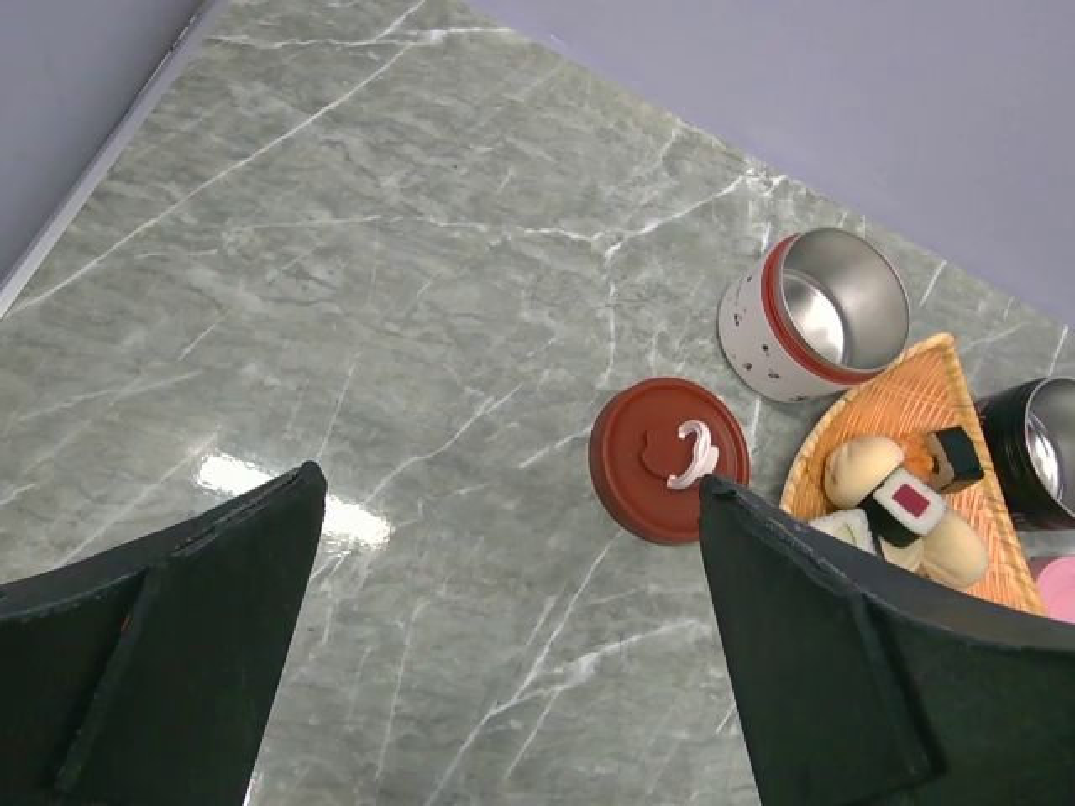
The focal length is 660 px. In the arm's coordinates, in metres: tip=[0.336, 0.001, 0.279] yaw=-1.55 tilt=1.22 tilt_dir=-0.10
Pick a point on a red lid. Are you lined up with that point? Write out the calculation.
Red lid: at (635, 445)
Going straight down, the gripper lands at: (386, 571)
Error right in the picture ≈ 0.156 m
Error up in the picture ≈ 0.086 m
Picture right, in the arm's axes = (cos(yaw), sin(yaw)) = (cos(-1.55), sin(-1.55)) = (0.021, -1.000)
Picture up, in the arm's axes = (-sin(yaw), cos(yaw)) = (1.000, 0.021)
Move = error right * picture right + error up * picture up = 0.156 * (0.021, -1.000) + 0.086 * (1.000, 0.021) = (0.089, -0.154) m
Goal = tip + move = (0.336, 0.001) + (0.089, -0.154) = (0.425, -0.153) m
Distance to move = sqrt(0.089^2 + (-0.154)^2) = 0.178 m
Lined up (within 0.02 m)? 0.178 >= 0.02, so no
